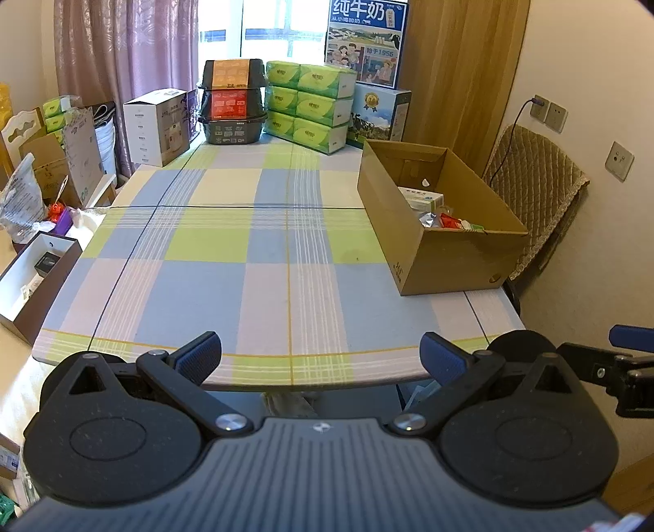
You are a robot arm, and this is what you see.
Of the two, the point at (557,267) and the point at (454,144), the one nearest the camera is the point at (557,267).
The estimated depth of the point at (334,204) from the camera is 645 millimetres.
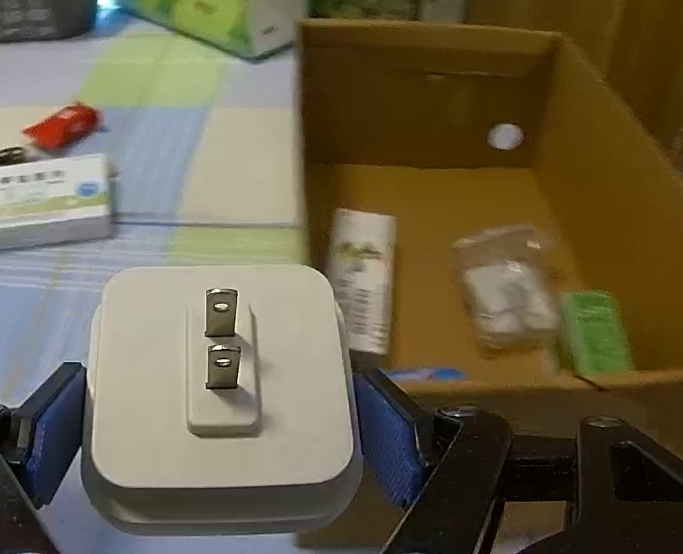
Of the two, the point at (593,145) and the point at (91,448), the one nearest the camera is the point at (91,448).
The estimated depth of the point at (40,179) from the camera is 458 millimetres.
